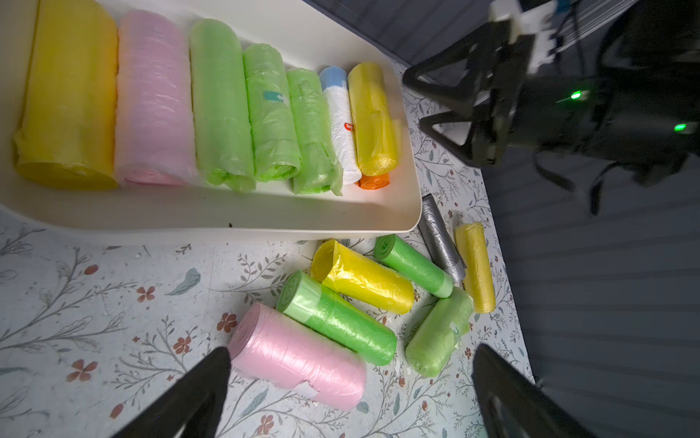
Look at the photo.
Q1. Which object is closer to the gripper's fingertips, the yellow roll located at x=341, y=268 or the shallow cream-white plastic storage box located at x=122, y=216?
A1. yellow roll

Q2. Say the robot moves its gripper 70 mm forward in the direction it's pointing. Would the fingertips end up short of where they'd be level with the green roll located at x=307, y=302?
A2. Yes

Q3. Horizontally in the image, is the green roll located at x=307, y=302 on the left or the right of the shallow cream-white plastic storage box located at x=122, y=216?
A3. right

Q4. Are the fingertips left or right of the pink roll located at x=278, y=350 from this viewpoint?
A4. right

Q5. To get to the pink roll located at x=278, y=350, what vertical direction in the photo does the yellow roll located at x=341, y=268 need to move in?
A5. down

Q6. To reach the green roll located at x=307, y=302, which vertical direction in the picture must the shallow cream-white plastic storage box located at x=122, y=216 travel?
A6. down

